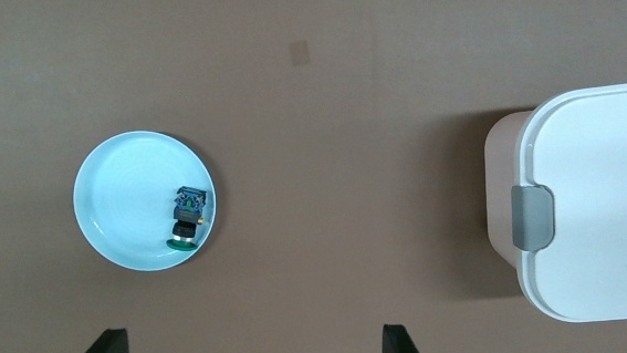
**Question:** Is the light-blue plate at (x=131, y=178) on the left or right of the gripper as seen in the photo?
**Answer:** left

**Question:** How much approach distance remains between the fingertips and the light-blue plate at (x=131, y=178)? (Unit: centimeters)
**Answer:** roughly 40.3 cm

